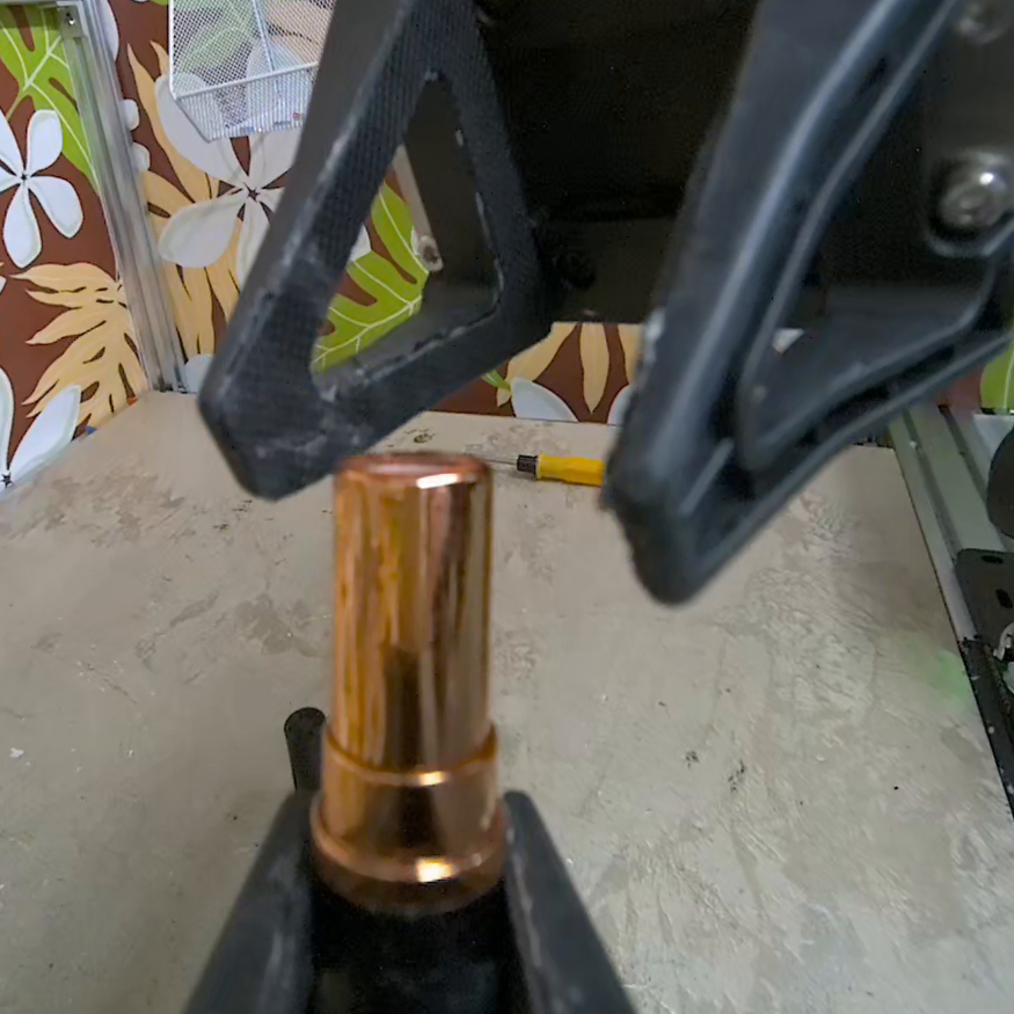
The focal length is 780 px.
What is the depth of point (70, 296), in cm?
80.3
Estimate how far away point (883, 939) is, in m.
0.300
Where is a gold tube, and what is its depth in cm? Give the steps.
Pixel: (409, 817)
Edges: (333, 682), (488, 682)
Span in the image = 488 - 333 = 155 px
Actual span: about 1.5 cm
Distance = focal length * actual span / span in the image = 780 * 1.5 / 155 = 7.5 cm
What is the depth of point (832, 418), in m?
0.080
